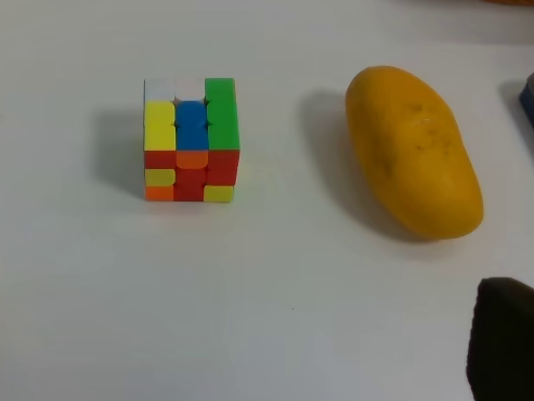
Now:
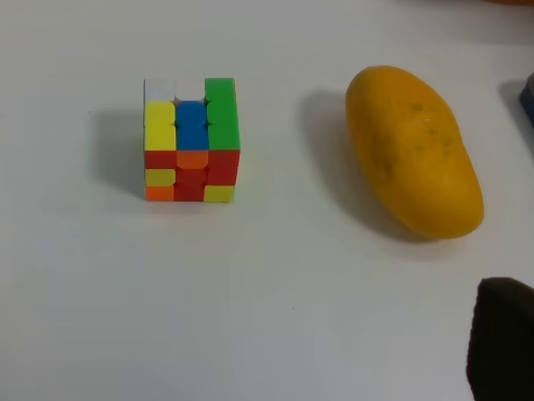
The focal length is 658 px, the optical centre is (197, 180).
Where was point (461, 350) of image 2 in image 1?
on the gripper
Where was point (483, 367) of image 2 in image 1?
on the gripper
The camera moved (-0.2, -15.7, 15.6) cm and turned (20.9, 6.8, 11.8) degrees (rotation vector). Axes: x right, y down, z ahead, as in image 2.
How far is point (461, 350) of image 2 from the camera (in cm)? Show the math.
Match in image 1: it moves with the camera, so can't triangulate
Depth ≈ 11.3 cm
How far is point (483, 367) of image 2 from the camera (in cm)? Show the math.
Match in image 1: it moves with the camera, so can't triangulate
Depth ≈ 10.7 cm
